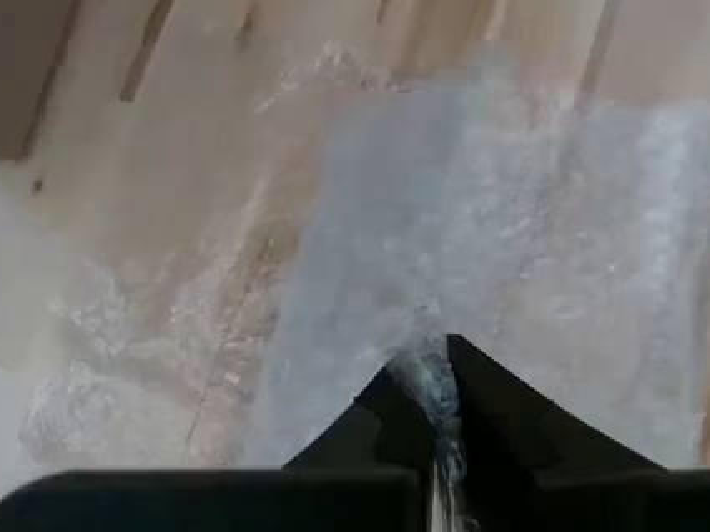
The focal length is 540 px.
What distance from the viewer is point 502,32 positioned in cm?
25.2

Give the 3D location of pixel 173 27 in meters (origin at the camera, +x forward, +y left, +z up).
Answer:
(0.302, 0.099, 0.132)

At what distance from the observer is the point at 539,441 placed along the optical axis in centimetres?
6.2

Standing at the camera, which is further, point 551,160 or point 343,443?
point 551,160

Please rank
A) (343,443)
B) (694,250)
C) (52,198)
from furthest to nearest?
(52,198), (694,250), (343,443)

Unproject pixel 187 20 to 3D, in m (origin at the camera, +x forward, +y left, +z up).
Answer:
(0.301, 0.092, 0.135)

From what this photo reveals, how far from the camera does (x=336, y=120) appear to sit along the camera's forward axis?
0.27m

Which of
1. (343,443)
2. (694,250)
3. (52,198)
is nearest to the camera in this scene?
(343,443)

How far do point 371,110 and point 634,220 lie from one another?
0.433ft

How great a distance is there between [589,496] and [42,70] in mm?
357

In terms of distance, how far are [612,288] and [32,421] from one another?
0.29m

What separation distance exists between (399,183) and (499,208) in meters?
0.05

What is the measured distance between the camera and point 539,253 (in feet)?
0.76

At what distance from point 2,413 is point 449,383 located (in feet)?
0.96

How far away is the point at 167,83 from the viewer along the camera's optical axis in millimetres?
298

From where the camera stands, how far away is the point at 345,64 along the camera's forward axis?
10.76 inches

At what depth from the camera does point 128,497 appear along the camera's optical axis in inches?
1.40

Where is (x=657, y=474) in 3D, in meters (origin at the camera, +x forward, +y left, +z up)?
(0.034, -0.020, -0.014)

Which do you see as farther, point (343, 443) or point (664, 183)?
point (664, 183)

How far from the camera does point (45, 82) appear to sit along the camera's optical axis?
0.31 m

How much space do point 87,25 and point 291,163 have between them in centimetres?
15.5

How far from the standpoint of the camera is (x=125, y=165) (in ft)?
0.97

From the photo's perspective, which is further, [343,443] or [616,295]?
[616,295]
